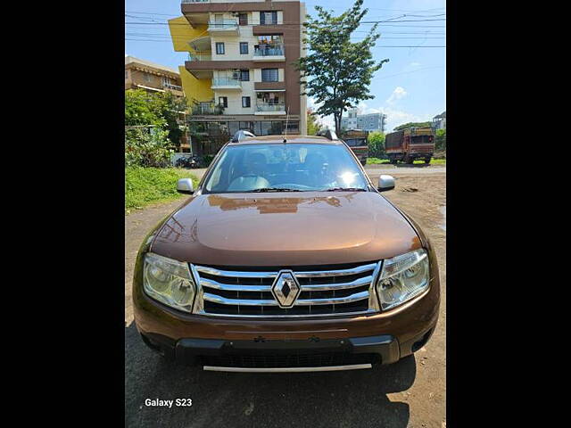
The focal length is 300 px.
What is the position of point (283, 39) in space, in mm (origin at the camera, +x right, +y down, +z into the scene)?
(-240, -18783, 32031)

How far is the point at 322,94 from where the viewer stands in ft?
86.6

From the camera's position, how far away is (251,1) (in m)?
31.8

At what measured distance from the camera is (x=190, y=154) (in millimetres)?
28625

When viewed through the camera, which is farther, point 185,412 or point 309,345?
point 185,412

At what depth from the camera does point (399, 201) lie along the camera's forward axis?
8.45 m

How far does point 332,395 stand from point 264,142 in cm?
236

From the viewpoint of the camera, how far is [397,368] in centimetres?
198

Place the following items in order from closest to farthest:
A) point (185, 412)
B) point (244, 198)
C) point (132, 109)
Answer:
point (185, 412) < point (244, 198) < point (132, 109)

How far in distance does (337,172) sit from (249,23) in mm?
36323

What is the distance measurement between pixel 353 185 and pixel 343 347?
141cm

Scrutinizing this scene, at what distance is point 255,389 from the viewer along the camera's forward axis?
5.85ft

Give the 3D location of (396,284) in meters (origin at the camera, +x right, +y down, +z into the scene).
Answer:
(0.56, 0.36, 1.51)

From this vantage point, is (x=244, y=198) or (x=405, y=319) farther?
(x=244, y=198)

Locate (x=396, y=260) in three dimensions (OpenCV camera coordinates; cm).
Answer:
(56, 24, 151)

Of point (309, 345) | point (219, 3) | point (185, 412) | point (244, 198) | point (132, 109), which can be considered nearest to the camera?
point (309, 345)

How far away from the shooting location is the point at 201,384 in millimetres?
1838

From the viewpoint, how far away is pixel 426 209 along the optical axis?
734 cm

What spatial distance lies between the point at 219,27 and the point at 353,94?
56.5 ft

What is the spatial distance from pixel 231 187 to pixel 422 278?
1649 millimetres

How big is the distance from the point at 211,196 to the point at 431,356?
6.63 feet

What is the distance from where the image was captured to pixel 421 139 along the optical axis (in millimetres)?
23469
